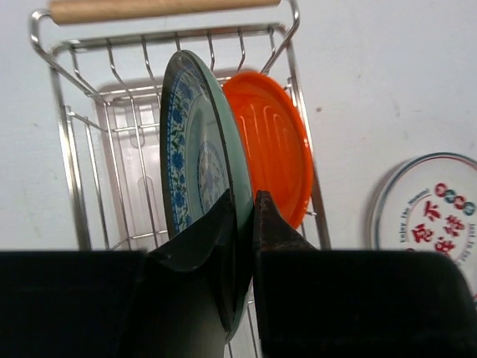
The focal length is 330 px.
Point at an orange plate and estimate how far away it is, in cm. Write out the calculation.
Position in the image: (271, 125)
Edge pixels: (253, 72), (298, 225)
Size in pixels = √((298 - 253)² + (225 - 72)²) = 159 px
Real size ≈ 12.4 cm
Distance from the camera = focal length × real size / size in pixels = 330 × 12.4 / 159 = 25.7 cm
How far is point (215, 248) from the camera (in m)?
0.08
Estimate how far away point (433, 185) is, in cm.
42.2
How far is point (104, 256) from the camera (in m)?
0.03
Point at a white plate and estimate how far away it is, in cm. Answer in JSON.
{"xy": [442, 203], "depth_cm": 42.4}
